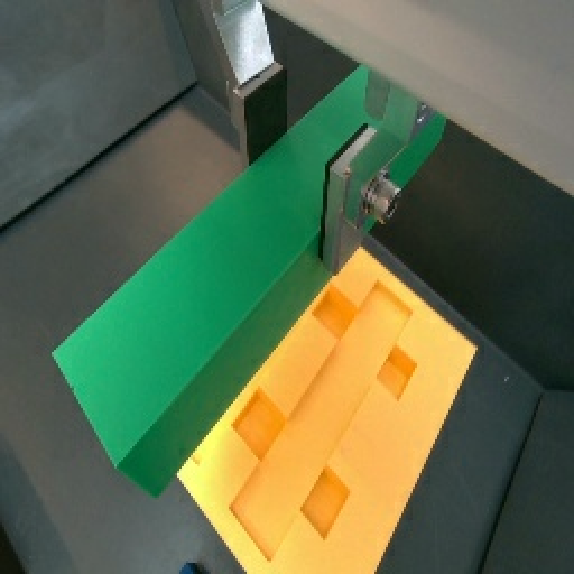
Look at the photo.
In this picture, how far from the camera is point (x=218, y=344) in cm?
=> The z-distance from the camera to point (x=218, y=344) is 10.6 centimeters.
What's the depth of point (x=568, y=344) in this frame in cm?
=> The distance between the camera and point (x=568, y=344) comes out to 31.7 centimeters.
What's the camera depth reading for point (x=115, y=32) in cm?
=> In this image, the depth of point (x=115, y=32) is roughly 45.6 centimeters.
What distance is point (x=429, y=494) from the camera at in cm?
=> Looking through the camera, point (x=429, y=494) is about 31.3 centimeters away.
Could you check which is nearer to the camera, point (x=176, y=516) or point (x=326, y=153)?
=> In the comparison between point (x=176, y=516) and point (x=326, y=153), the closer to the camera is point (x=326, y=153).
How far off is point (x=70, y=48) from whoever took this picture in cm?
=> The distance between the lens and point (x=70, y=48) is 42.9 centimeters.
